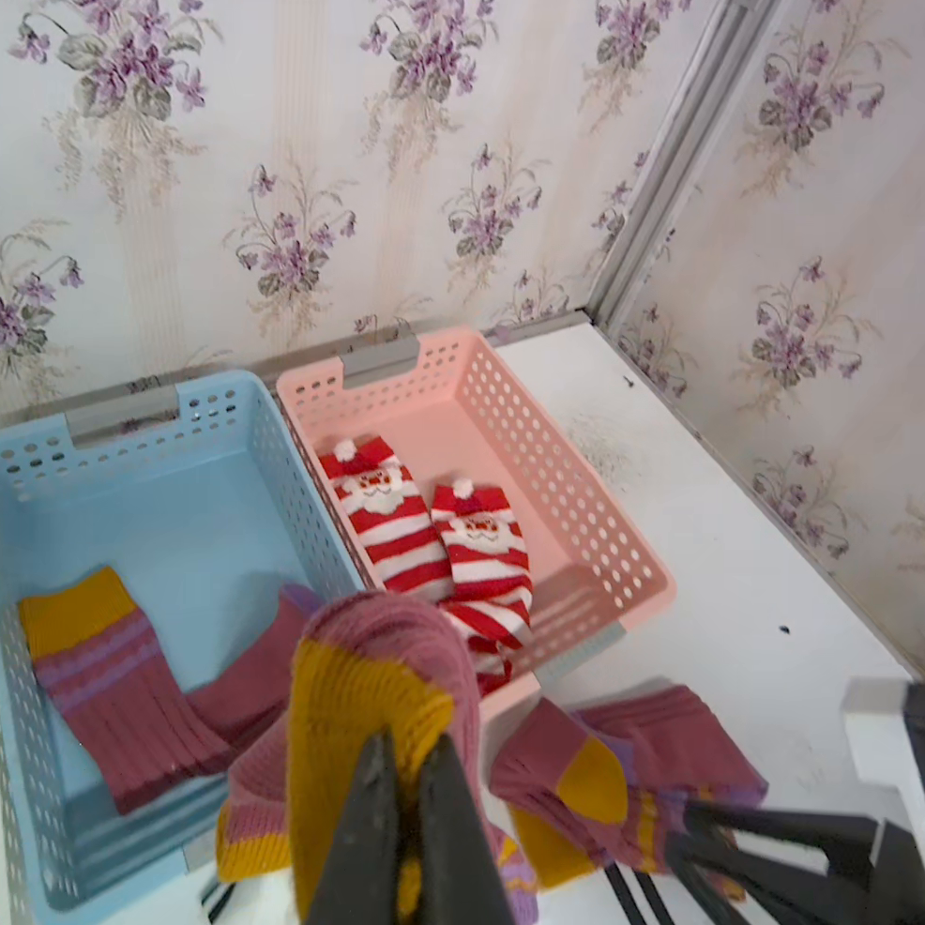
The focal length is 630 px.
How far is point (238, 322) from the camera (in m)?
0.584
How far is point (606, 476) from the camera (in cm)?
64.1
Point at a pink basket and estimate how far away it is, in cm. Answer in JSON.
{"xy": [432, 395], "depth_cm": 64.7}
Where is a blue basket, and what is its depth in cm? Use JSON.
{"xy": [189, 500], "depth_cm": 53.1}
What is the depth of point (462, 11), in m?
0.497
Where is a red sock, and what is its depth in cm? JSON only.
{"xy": [476, 520], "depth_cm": 55.5}
